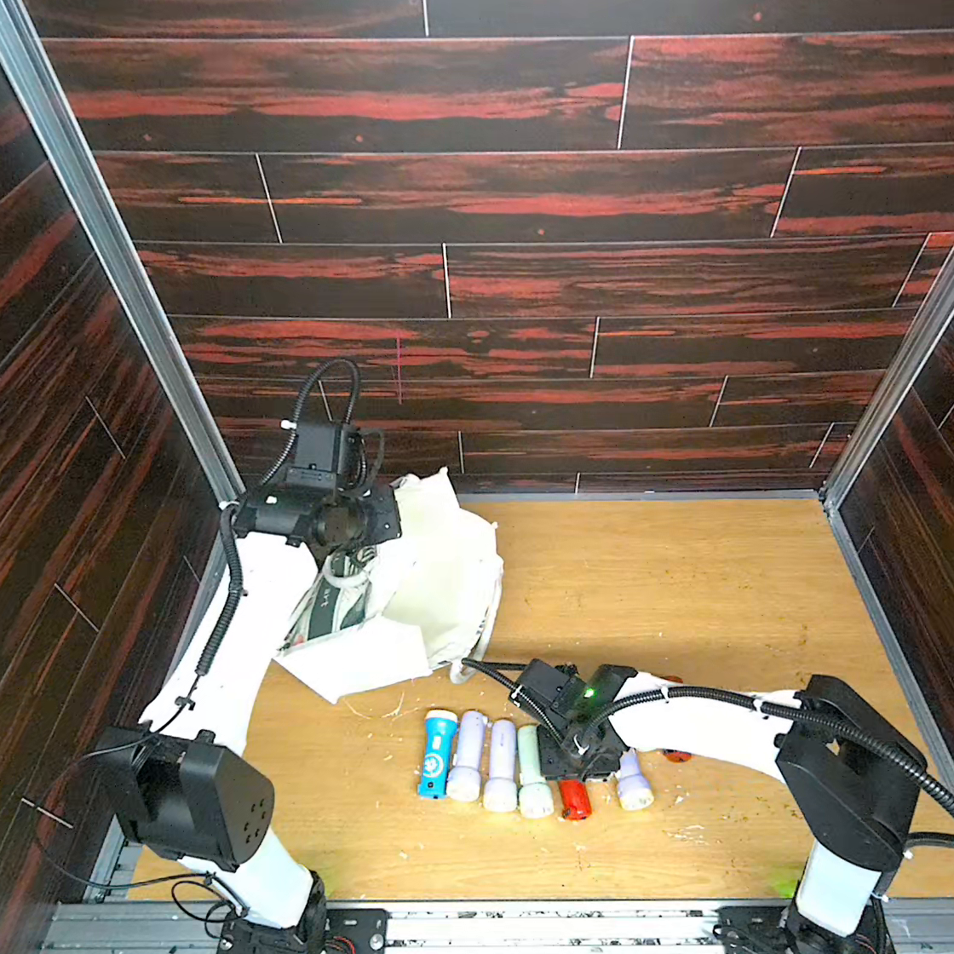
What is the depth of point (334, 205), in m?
0.819
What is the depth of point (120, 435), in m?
0.897
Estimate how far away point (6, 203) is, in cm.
69.9
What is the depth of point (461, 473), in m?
1.196
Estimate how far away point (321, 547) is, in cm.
56.6
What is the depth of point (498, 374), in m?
1.016
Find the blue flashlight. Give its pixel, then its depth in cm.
(439, 733), 88.4 cm
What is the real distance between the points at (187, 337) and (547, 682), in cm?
78.1
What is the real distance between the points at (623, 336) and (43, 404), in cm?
78.4
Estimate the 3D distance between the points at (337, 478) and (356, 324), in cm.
45.5
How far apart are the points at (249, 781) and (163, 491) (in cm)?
72.7
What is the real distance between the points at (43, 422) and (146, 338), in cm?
26.7
